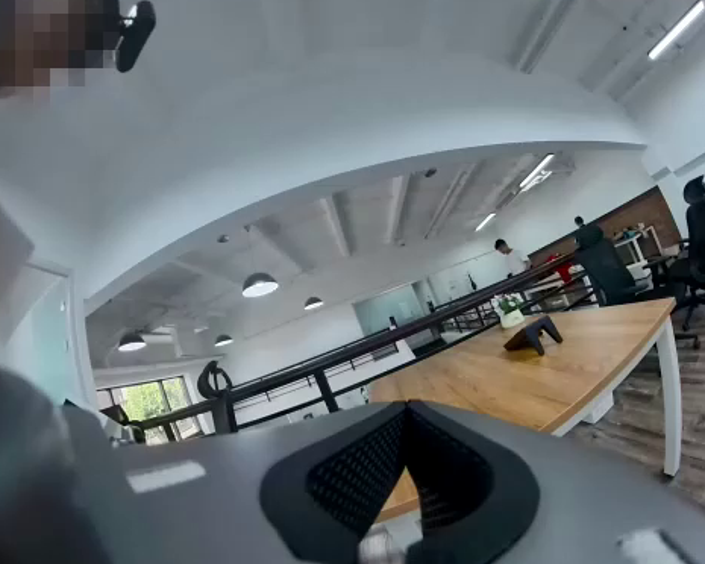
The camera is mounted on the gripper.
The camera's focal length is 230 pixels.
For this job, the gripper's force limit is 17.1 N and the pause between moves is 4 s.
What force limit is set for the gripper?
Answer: The gripper's force limit is 17.1 N.
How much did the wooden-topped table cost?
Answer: Can't tell from the photo.
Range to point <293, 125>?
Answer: It's about 1.68 metres away.
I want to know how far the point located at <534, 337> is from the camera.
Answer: 0.57 metres.
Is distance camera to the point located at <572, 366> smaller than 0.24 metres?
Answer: Nope.
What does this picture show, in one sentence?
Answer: It shows a wide, tilted view of an open office with a wooden-topped table next to a dark railing, seen from behind a black gripper.
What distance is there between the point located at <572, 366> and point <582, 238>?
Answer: They're about 1.57 metres apart.
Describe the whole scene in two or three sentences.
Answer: The photo shows a tilted view of a bright office with white walls, a beamed ceiling and hanging dome lamps. A wooden-topped table with white legs stands beside a dark railing, holding a small potted plant and a black angular stand. In the background there are people, office chairs and more desks, and black gripper parts fill the bottom of the view.
